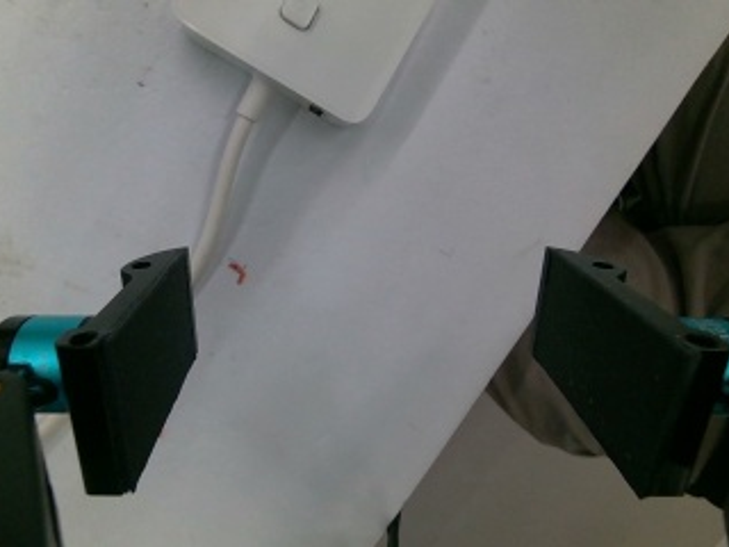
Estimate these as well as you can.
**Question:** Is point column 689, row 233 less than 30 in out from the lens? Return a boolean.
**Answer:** true

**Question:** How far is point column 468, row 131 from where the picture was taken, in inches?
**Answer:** 9.3 in

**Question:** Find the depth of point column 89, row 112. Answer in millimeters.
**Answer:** 203 mm

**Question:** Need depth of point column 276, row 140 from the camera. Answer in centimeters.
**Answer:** 22.1 cm

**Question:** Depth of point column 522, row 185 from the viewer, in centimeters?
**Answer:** 24.7 cm

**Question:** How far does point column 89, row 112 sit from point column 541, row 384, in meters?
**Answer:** 0.370 m

